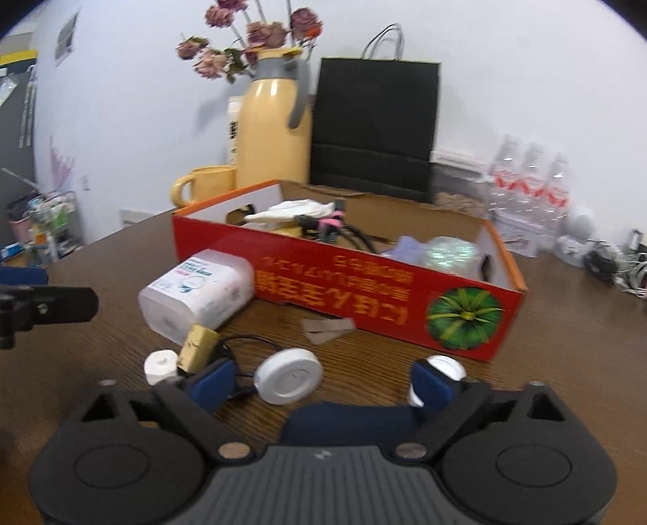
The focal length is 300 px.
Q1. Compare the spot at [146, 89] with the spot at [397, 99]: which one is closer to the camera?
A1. the spot at [397, 99]

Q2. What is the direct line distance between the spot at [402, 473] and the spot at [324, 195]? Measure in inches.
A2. 17.0 in

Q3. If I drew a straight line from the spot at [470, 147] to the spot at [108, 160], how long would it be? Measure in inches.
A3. 54.7 in

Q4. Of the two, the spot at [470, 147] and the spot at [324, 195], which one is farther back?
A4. the spot at [470, 147]

